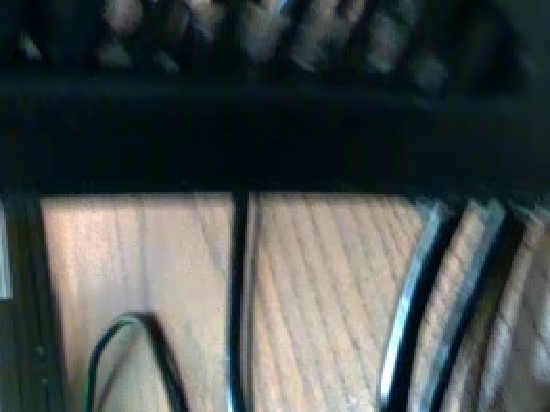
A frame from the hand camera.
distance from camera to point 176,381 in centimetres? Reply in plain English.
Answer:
21.3 centimetres, roughly.
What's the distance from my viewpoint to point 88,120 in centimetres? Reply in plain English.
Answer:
Approximately 5.2 centimetres.
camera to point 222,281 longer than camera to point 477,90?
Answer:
yes
